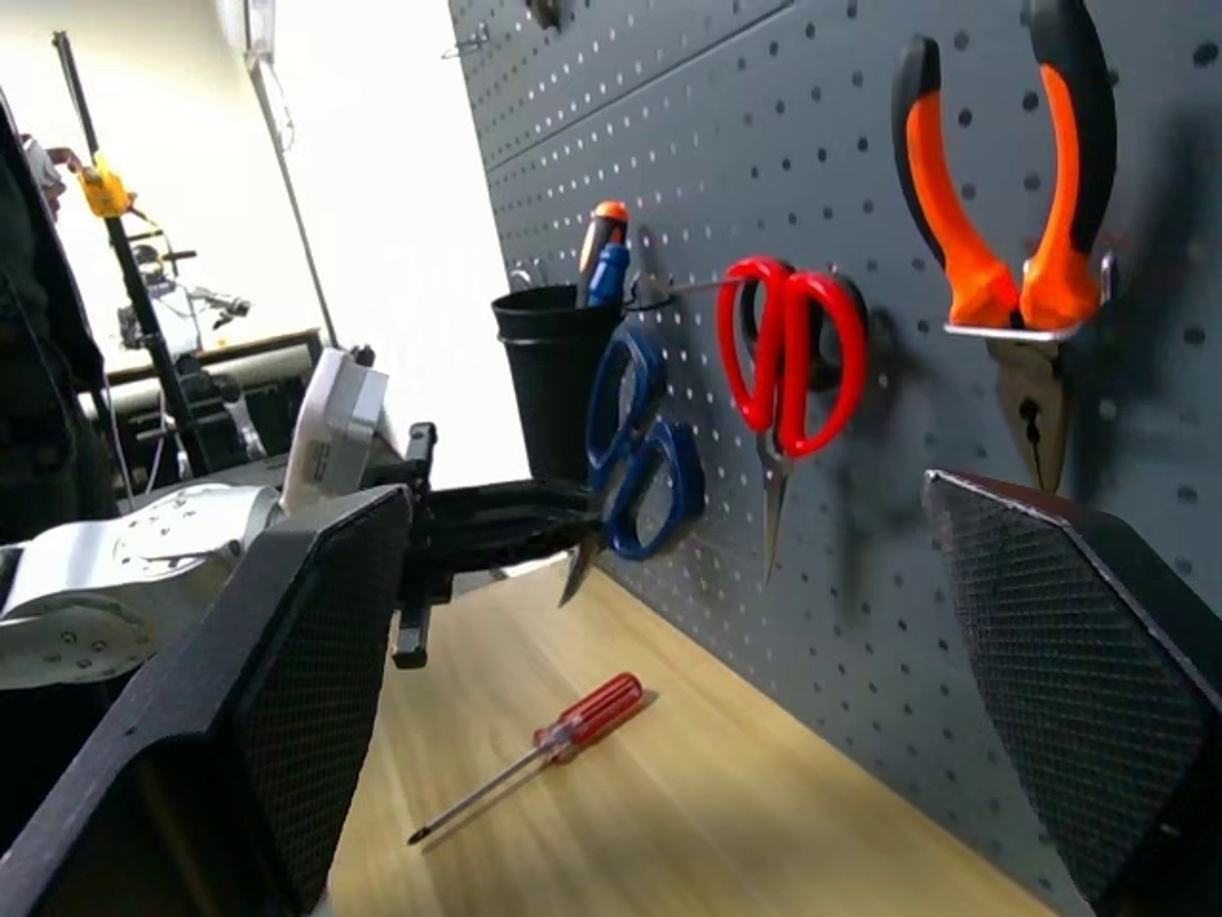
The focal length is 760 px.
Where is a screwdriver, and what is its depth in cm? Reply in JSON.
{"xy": [600, 711], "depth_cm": 52.2}
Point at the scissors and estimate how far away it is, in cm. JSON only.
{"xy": [631, 447], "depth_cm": 40.2}
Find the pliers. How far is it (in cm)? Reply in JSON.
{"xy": [1024, 319], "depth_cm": 22.2}
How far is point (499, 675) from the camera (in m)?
0.615
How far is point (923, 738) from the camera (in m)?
0.370
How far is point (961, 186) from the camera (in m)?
0.253
